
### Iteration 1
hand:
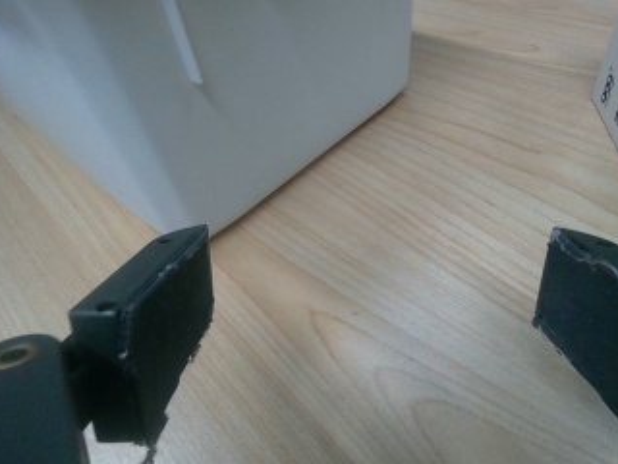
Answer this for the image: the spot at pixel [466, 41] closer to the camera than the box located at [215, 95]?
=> no
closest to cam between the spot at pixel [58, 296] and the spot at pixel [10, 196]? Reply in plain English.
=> The spot at pixel [58, 296] is closer.
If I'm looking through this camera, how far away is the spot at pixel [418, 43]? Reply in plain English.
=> That's 27.8 centimetres.
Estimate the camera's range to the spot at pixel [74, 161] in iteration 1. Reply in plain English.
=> Around 21.5 centimetres.

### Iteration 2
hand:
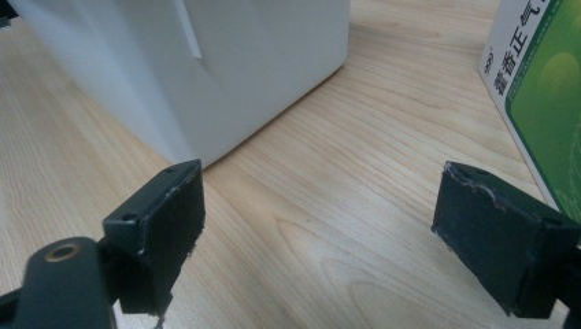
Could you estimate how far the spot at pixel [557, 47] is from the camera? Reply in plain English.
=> It's roughly 13.4 centimetres from the lens.
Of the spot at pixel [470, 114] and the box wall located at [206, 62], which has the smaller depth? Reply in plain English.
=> The box wall located at [206, 62] is the nearer one.
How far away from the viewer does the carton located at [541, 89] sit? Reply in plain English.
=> The depth is 14.3 centimetres.
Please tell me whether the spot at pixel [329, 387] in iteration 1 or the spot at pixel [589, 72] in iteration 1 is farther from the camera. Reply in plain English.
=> My answer is the spot at pixel [589, 72] in iteration 1.
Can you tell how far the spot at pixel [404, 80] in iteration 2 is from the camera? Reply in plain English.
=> That's 22.0 centimetres.
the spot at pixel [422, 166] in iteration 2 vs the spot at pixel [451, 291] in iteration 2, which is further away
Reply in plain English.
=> I think the spot at pixel [422, 166] in iteration 2.
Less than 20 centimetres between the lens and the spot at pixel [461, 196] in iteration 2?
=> yes
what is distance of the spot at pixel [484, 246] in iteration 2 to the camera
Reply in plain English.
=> 7.4 centimetres.
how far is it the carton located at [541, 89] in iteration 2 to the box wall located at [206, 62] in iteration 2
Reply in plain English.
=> Estimated: 16.3 centimetres.
